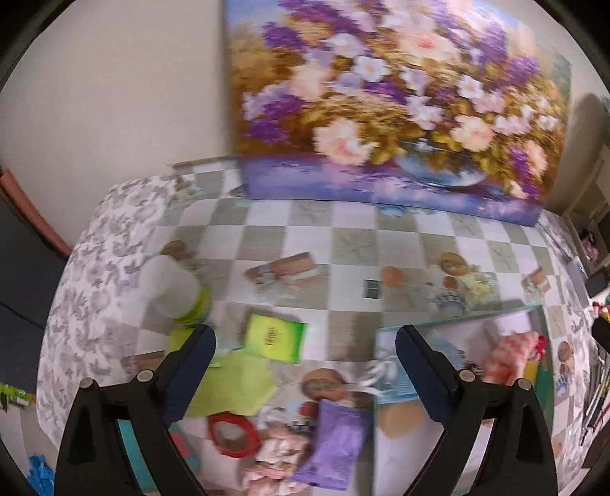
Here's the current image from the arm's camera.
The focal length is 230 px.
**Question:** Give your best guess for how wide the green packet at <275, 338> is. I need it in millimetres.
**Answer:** Around 66 mm across.

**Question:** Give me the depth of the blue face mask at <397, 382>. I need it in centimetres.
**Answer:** It's about 19.5 cm away.

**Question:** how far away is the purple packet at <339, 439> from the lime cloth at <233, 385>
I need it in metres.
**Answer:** Looks like 0.133 m.

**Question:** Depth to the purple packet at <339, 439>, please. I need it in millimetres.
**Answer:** Roughly 187 mm.

